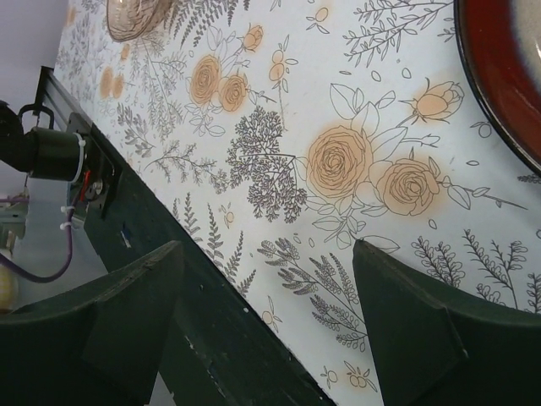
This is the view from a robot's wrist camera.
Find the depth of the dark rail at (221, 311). About 23.9 cm
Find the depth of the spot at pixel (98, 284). About 9.3 cm
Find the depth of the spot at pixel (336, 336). About 17.3 cm
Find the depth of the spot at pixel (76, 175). About 41.5 cm
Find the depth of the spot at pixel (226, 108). About 24.5 cm
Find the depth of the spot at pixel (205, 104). About 26.4 cm
